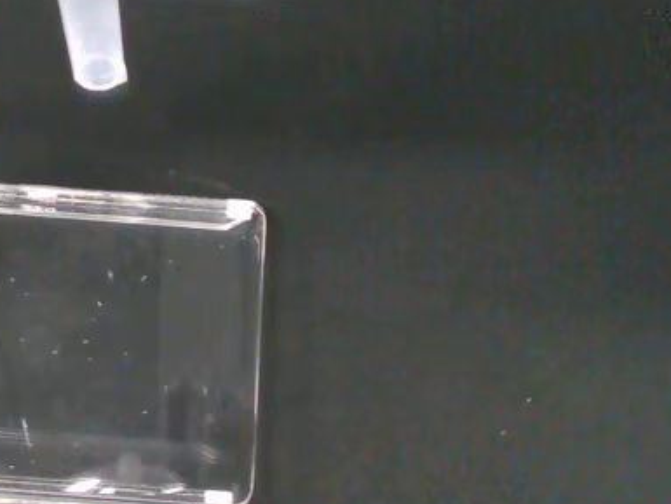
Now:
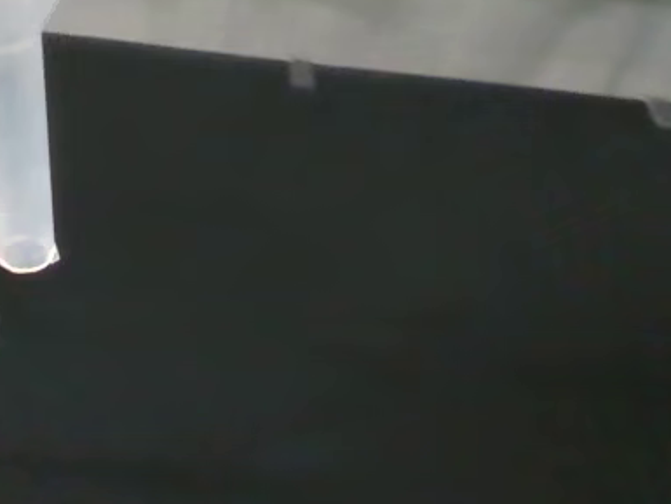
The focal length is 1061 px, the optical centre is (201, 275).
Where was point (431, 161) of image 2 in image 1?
out of view
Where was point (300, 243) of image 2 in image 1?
out of view
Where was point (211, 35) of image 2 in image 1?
out of view
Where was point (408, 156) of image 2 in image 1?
out of view
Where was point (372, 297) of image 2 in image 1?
out of view
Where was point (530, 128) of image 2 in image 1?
out of view
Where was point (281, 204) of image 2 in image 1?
out of view
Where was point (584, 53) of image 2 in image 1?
out of view
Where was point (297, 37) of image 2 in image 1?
out of view
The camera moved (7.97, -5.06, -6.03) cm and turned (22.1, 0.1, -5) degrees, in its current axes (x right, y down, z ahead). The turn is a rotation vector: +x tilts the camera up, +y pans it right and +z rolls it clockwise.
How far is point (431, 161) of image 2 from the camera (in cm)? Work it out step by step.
Match in image 1: out of view, so can't triangulate
Depth ≈ 71.7 cm
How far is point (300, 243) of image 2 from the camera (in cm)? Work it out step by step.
Match in image 1: out of view, so can't triangulate
Depth ≈ 62.6 cm
